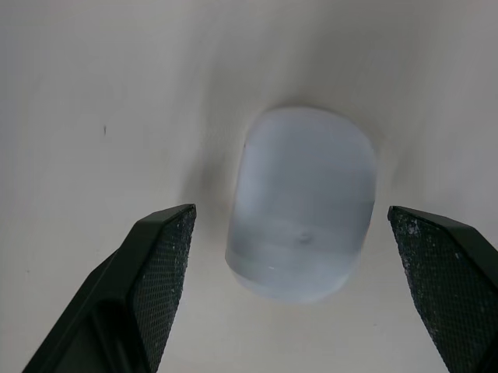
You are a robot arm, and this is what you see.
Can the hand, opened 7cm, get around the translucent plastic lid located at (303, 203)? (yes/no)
Yes
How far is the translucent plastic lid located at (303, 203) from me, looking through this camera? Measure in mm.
86mm
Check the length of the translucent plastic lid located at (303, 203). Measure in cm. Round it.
6cm
